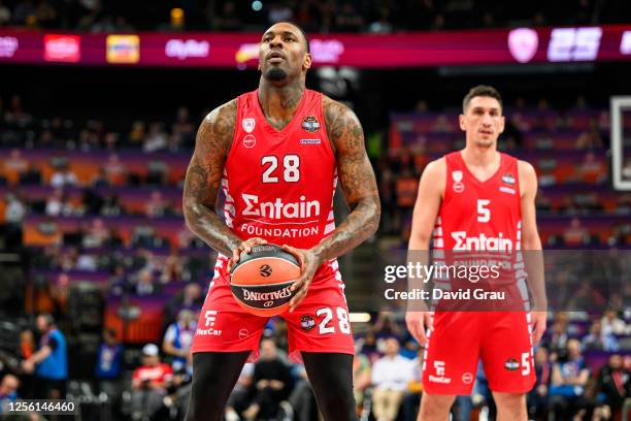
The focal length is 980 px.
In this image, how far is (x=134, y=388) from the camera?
12258 millimetres

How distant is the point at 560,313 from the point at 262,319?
854 centimetres

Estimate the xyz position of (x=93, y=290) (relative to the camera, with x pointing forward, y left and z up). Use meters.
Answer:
(15.87, 3.58, -1.29)

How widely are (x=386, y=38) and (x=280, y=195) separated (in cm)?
1586

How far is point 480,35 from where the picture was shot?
65.7 ft

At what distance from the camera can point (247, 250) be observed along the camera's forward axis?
4.71 metres

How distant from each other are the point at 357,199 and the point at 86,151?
1615cm

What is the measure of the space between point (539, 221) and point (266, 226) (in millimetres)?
13107

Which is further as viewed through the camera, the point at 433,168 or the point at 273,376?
the point at 273,376

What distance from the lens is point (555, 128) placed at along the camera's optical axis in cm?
2056

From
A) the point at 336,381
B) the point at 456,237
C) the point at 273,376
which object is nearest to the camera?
the point at 336,381

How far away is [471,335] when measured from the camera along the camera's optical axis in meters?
6.02

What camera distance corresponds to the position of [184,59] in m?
20.9

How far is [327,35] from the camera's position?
2048 centimetres

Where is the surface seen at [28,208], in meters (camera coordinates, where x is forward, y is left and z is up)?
(19.25, 5.62, 0.03)

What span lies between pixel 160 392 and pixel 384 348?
9.62ft

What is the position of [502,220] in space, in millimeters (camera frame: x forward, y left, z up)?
(6145, -1168, -61)

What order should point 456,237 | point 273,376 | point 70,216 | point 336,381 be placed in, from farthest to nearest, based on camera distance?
point 70,216 → point 273,376 → point 456,237 → point 336,381

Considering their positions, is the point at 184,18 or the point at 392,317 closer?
the point at 392,317

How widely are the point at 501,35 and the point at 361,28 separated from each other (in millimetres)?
3103

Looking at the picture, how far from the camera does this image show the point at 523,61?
19.8m

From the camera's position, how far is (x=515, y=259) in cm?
615

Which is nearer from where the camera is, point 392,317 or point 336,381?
point 336,381
